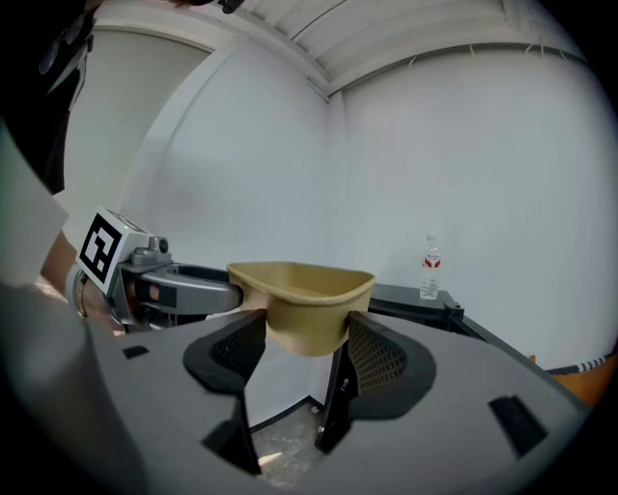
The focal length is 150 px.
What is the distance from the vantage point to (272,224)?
2.184ft

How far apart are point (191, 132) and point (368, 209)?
944 mm

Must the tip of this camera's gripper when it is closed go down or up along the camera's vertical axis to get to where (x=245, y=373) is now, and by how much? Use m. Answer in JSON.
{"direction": "down", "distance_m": 0.024}

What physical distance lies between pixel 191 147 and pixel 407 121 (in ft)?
3.859

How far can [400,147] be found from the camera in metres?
0.699

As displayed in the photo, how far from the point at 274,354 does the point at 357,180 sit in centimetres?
112.1

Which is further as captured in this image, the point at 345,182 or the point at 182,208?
the point at 345,182

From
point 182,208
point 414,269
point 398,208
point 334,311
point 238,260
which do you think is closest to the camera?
point 334,311

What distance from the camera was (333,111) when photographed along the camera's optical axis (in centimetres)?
101.6

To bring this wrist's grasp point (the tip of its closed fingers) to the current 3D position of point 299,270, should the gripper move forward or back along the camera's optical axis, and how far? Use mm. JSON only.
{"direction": "forward", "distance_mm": 73}

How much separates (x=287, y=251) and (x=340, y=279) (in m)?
0.591

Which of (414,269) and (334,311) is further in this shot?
(414,269)

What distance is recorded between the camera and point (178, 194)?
38.8 centimetres

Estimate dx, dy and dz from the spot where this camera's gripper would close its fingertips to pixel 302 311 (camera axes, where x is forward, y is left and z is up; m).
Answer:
(-0.023, -0.003, 0.012)

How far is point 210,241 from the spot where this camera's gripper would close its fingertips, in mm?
514

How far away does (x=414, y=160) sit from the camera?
643mm

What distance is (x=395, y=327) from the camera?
6.2cm

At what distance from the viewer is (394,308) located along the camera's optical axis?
379 millimetres

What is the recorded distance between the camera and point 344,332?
94 millimetres

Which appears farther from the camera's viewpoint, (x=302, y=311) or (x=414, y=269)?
(x=414, y=269)

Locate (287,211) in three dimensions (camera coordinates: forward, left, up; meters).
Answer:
(0.727, 0.115, 0.168)

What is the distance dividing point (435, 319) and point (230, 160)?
900 millimetres

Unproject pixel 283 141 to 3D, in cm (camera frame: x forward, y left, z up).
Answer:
(71.6, 14.9, 57.7)

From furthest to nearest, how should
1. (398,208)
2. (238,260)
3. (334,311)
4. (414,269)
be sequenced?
(398,208) → (414,269) → (238,260) → (334,311)

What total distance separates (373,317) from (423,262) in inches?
19.43

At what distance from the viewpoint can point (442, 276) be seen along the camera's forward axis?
1.715 ft

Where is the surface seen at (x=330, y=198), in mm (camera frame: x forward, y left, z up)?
(959, -141, 308)
